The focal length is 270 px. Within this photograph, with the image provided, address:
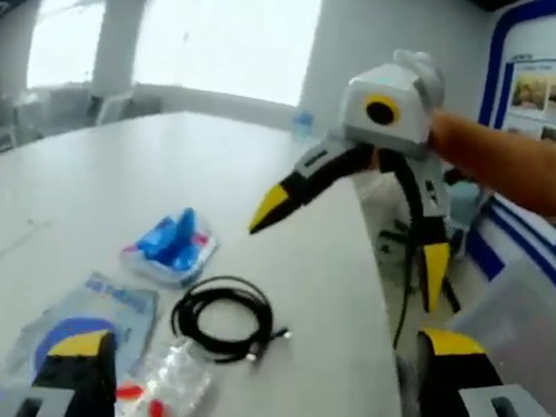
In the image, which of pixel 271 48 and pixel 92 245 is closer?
pixel 92 245

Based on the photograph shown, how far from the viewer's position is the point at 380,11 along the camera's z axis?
1.758m

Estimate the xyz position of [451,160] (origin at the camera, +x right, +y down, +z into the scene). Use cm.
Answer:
(19.8, -5.7, 25.5)

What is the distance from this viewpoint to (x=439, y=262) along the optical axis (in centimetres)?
16.3

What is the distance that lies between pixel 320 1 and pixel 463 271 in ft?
8.313

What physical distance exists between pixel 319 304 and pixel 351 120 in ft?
0.789

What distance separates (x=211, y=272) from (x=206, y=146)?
72.2 cm

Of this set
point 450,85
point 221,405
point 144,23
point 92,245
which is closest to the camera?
point 221,405

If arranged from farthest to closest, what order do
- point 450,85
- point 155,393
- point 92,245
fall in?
point 450,85, point 92,245, point 155,393

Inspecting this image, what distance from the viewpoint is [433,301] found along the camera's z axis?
154 mm

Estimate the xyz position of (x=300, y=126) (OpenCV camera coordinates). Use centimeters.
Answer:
(13.1, -46.7, 147.3)

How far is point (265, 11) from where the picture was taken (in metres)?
1.942

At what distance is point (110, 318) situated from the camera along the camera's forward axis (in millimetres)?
224

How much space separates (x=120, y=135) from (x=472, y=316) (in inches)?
46.51

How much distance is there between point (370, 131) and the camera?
0.690ft

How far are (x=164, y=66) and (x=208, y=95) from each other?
1.973 ft

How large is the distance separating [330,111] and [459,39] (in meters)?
1.526

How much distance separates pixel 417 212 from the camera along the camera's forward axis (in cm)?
18.9

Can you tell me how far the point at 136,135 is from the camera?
0.963 meters

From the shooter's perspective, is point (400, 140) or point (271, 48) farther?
point (271, 48)

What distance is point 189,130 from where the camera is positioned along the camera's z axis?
121.0cm

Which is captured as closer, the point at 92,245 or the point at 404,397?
the point at 404,397

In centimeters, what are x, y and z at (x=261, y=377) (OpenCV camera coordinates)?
(-1.4, 16.4, 22.3)
